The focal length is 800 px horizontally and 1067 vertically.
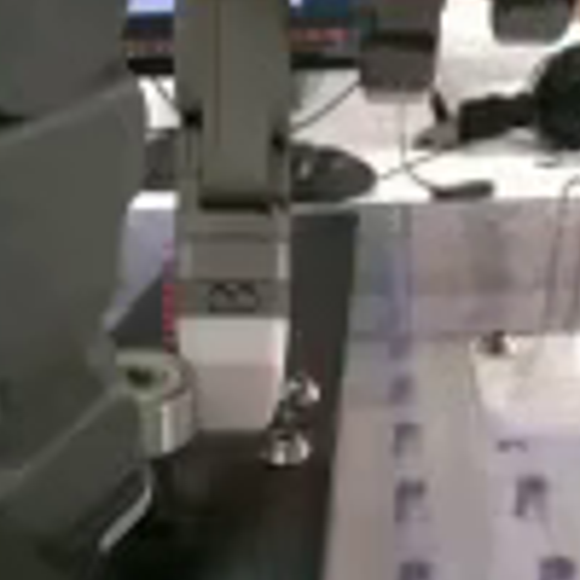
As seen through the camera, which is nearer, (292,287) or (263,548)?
(263,548)

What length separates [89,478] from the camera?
0.097m

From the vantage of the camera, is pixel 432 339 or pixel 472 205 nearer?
pixel 432 339

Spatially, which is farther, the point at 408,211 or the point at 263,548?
the point at 408,211

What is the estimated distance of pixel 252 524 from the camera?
0.137 meters

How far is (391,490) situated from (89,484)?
0.256 feet

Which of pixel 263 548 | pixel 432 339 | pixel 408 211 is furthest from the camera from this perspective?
pixel 408 211

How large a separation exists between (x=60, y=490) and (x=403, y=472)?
87 millimetres

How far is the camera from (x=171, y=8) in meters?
1.042

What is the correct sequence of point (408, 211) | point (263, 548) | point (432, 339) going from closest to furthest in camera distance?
point (263, 548) < point (432, 339) < point (408, 211)

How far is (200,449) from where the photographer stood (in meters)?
0.162

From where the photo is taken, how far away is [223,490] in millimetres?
146

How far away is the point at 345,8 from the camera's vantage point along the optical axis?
989 mm

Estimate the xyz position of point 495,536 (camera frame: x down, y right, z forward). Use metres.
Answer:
(0.034, 0.038, 0.143)

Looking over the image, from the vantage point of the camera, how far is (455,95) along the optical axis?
1.072 meters

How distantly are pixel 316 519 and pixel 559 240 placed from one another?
21.7cm

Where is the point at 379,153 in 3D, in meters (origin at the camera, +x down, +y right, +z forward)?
(-0.127, 0.112, 0.986)

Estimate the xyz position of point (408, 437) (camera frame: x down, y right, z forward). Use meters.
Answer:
(0.025, 0.027, 0.178)

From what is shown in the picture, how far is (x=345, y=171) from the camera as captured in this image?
75.5 centimetres

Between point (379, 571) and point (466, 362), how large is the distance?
0.087m

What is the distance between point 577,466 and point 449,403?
0.038 m

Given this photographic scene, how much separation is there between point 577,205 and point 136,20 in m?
0.794

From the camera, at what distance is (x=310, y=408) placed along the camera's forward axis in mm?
177
